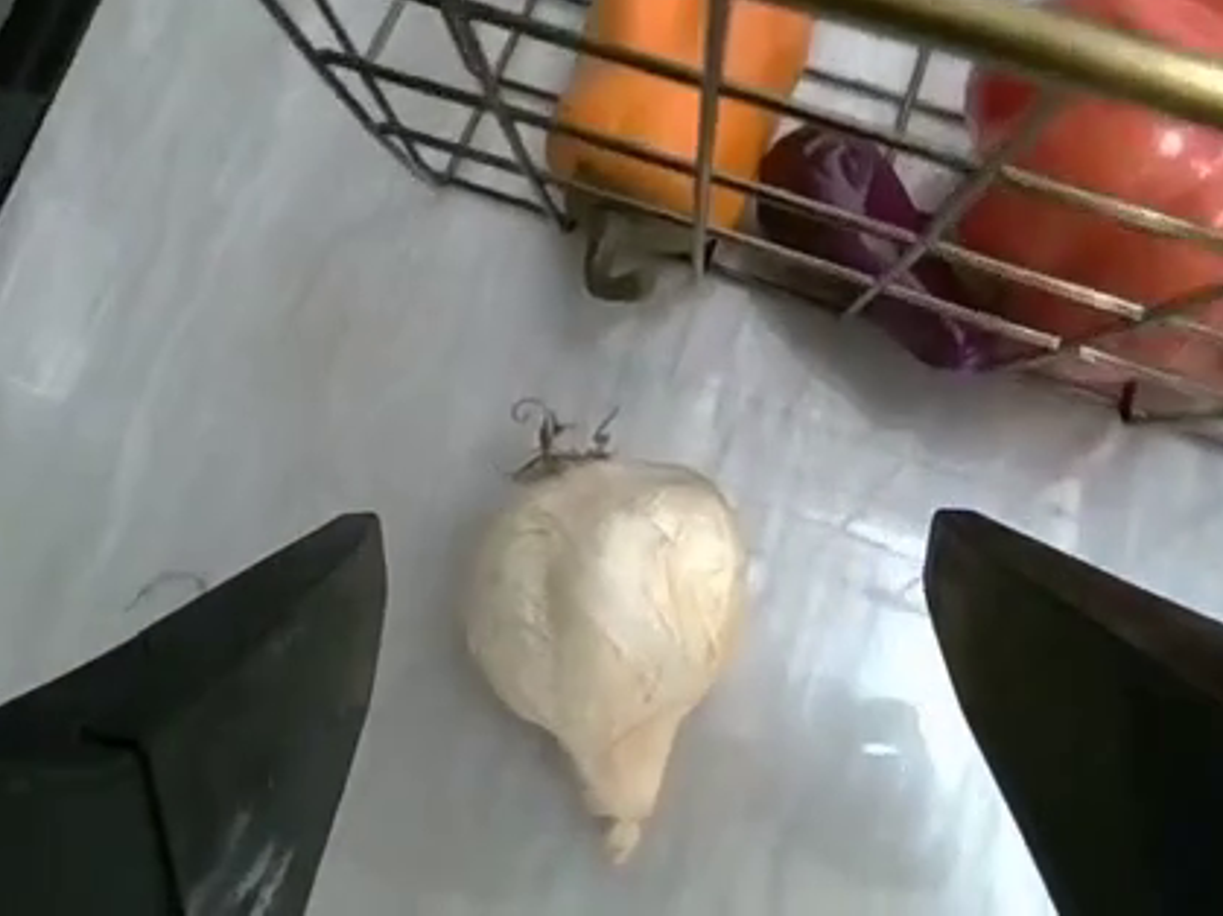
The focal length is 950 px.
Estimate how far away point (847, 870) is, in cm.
16.3
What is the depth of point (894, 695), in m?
0.17
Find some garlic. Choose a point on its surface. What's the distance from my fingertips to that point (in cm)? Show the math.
Where the fingertips would meet: pixel (650, 555), depth ≈ 10.9 cm
Garlic: pixel (605, 605), depth ≈ 13.3 cm
Forward = object depth - fingertip depth = 13.3 - 10.9 = 2.4 cm
Right of the fingertips ≈ -0.4 cm
Down from the fingertips ≈ 1.1 cm
Straight-line distance = √(forward² + right² + down²) = √(2.4² + (-0.4)² + 1.1²) = 2.7 cm
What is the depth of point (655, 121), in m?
0.17
